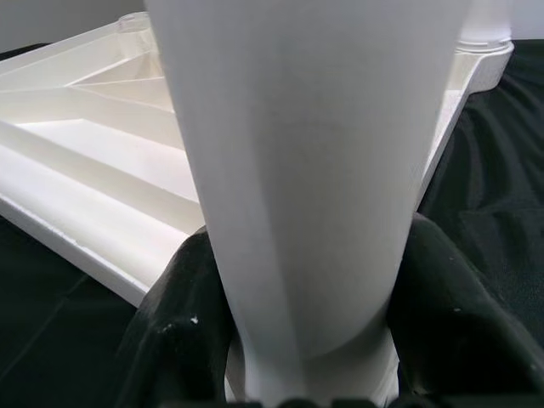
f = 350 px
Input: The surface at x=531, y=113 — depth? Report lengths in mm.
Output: 294 millimetres
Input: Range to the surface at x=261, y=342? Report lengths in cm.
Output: 6.5 centimetres
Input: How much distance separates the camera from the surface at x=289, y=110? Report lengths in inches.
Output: 2.1 inches
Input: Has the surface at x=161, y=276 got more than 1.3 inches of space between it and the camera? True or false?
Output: true
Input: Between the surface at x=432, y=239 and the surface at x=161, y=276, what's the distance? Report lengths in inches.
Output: 2.0 inches
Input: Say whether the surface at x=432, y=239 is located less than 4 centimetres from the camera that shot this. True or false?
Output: false
